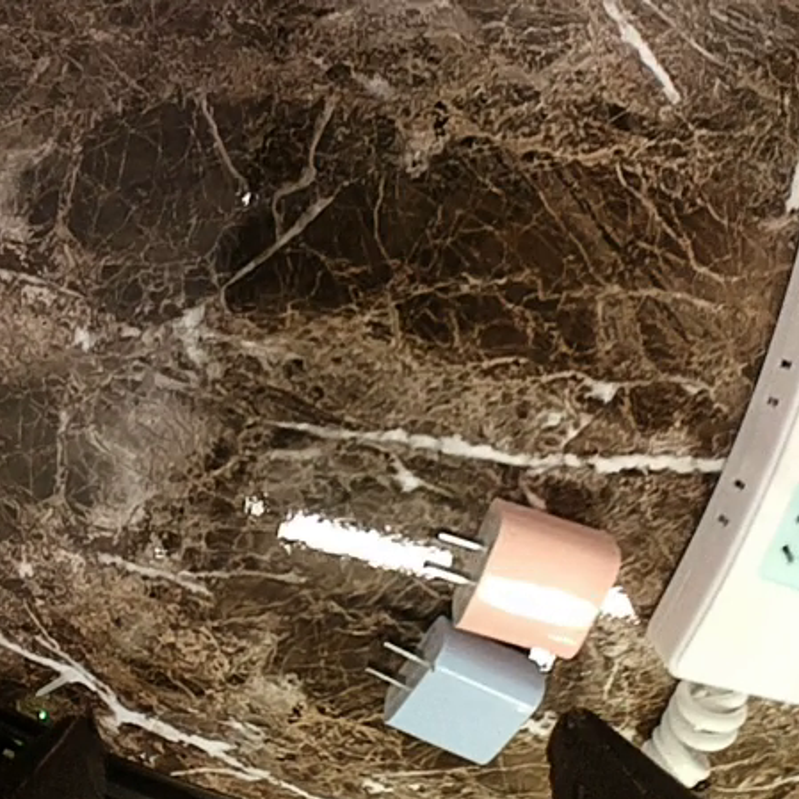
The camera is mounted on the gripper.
whats the distance to the plug near [463, 693] from the gripper fingers
11.0 cm.
